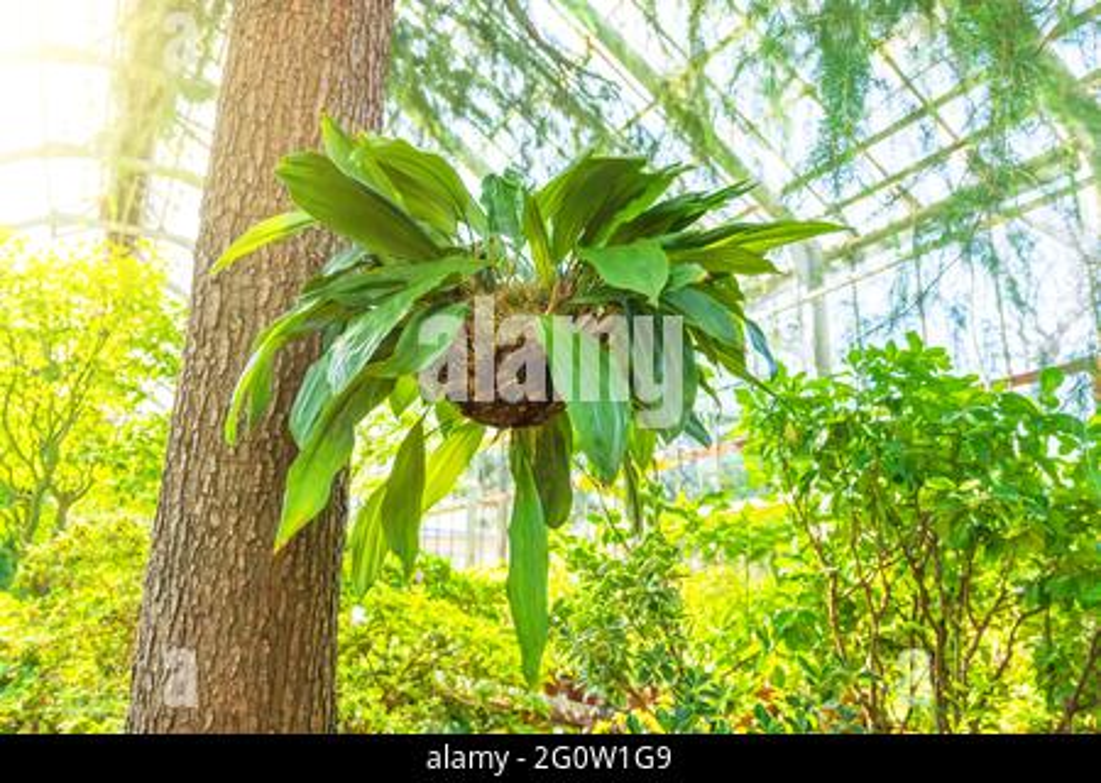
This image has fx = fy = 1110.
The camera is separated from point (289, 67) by 1.98 m.
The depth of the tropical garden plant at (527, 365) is 1.65 m.
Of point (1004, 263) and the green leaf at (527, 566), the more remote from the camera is point (1004, 263).
